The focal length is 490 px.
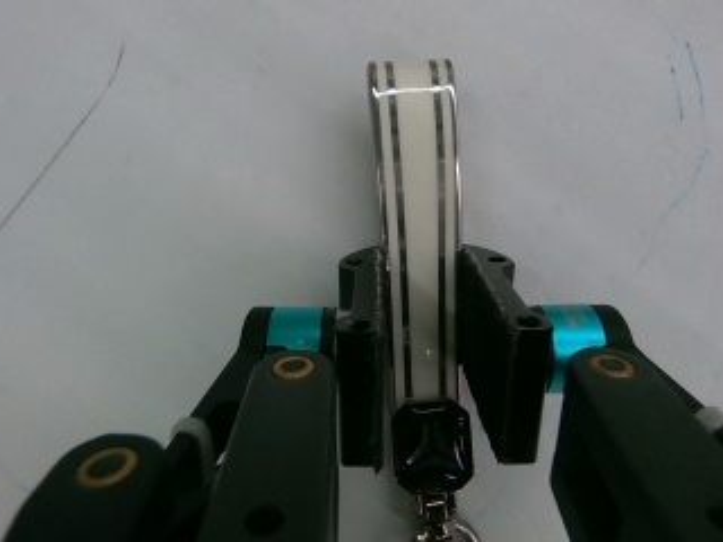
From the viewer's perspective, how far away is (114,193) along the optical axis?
11.9 cm

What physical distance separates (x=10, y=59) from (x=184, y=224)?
0.065m

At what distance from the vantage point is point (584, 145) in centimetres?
11.7

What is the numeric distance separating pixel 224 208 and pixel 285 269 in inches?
0.83

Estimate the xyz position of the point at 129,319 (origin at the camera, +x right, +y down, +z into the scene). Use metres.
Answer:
(-0.053, 0.011, 0.114)

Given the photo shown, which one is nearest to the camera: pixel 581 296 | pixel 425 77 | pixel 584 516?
pixel 584 516

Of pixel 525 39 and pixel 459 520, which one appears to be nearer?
pixel 459 520

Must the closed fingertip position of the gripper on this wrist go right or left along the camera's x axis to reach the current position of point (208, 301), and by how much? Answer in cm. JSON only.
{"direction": "left", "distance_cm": 4.6}

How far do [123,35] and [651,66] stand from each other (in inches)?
5.25

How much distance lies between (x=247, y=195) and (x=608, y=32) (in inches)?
3.89

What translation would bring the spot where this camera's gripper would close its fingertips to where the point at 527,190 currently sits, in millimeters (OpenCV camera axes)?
(29, -25, 3)

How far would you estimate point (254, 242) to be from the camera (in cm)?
11.6

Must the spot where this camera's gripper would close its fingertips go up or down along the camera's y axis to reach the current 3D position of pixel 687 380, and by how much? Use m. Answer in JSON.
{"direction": "down", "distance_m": 0.018}

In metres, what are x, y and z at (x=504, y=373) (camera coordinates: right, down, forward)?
(0.022, 0.015, 0.074)

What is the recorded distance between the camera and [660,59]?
120mm

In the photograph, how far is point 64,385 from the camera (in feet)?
0.369

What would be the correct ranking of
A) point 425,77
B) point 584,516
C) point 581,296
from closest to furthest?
point 584,516 < point 425,77 < point 581,296

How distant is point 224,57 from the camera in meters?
0.124

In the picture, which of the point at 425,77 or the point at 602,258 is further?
the point at 602,258

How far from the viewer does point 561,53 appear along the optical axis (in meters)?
0.121

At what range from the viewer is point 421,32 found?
12.3cm

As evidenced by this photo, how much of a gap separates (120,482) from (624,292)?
4.14 inches

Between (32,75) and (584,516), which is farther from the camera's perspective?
(32,75)

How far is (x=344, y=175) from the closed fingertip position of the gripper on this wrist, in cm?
3.3

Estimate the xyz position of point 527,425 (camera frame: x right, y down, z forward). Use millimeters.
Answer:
(26, 24, 75)

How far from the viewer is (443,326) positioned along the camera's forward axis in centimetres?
8.8
